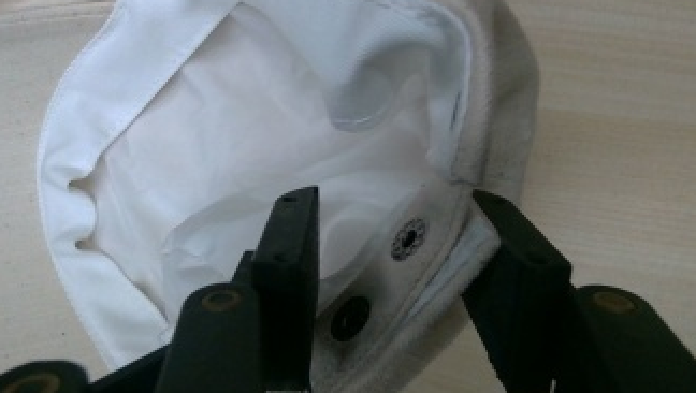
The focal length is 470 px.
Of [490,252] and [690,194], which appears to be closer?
[490,252]

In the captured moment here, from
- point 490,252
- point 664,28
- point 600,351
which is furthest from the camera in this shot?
point 664,28

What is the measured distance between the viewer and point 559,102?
6.66 inches

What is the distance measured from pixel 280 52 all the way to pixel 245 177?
0.162 feet

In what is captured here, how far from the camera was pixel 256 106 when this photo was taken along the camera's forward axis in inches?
7.04

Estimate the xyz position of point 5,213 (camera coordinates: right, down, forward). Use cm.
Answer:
(-16.2, 0.8, 21.9)

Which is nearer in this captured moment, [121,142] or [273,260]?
[273,260]

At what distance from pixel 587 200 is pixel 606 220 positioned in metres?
0.01

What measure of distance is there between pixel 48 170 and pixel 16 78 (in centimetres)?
4.6

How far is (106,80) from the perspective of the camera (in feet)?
0.59

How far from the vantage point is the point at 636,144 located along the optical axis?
167mm

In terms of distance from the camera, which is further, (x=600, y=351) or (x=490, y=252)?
(x=490, y=252)

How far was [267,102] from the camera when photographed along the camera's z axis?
0.584 feet

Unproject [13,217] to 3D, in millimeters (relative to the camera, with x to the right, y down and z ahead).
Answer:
(-158, 10, 219)

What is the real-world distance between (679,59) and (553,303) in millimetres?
133

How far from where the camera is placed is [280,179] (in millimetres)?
180

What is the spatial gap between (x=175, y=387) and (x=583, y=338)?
54 millimetres

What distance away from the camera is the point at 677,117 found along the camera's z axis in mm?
162

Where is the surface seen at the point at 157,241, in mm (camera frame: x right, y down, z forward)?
(-80, 19, 196)

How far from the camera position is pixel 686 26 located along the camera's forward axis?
0.510 feet

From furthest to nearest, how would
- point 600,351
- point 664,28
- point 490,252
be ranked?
point 664,28 → point 490,252 → point 600,351

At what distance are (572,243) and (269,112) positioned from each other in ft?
0.42

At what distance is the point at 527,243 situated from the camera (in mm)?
80
